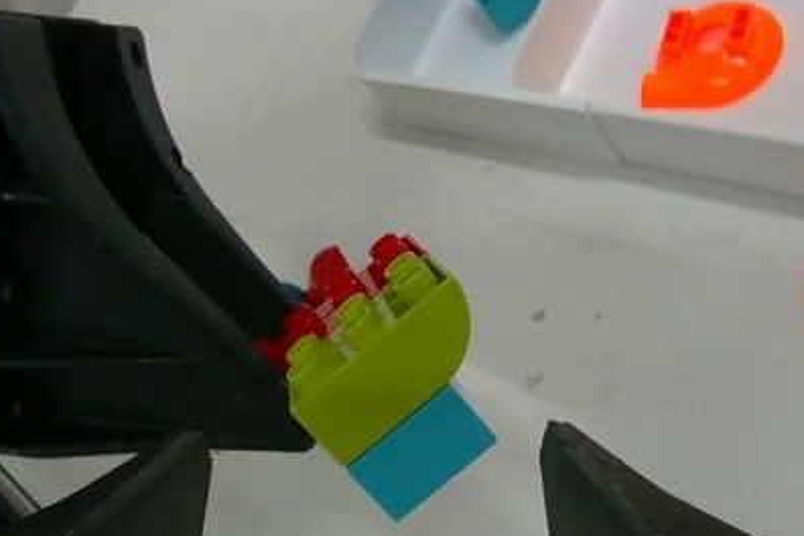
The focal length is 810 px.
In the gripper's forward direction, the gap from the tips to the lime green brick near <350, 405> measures 0.024 m.
